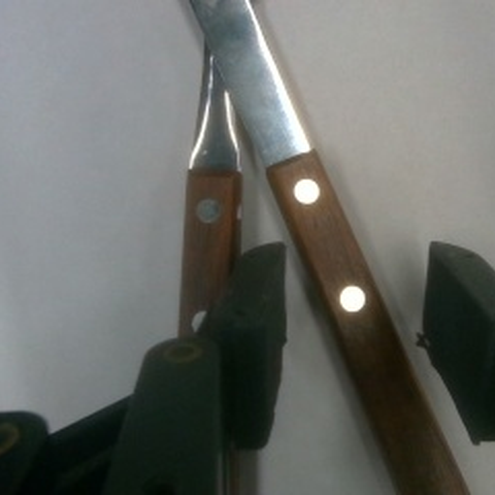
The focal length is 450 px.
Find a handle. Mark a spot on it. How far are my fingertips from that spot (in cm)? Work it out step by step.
Where the fingertips would meet: at (352, 273), depth ≈ 11.2 cm
Handle: at (419, 458), depth ≈ 10.5 cm
Ahead = object depth - fingertip depth = 10.5 - 11.2 = -0.7 cm
Right of the fingertips ≈ 1.5 cm
Down from the fingertips ≈ 4.3 cm
Total distance = √(ahead² + right² + down²) = √((-0.7)² + 1.5² + 4.3²) = 4.6 cm
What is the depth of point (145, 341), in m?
0.118
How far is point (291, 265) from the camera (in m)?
0.117
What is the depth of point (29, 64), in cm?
12.1
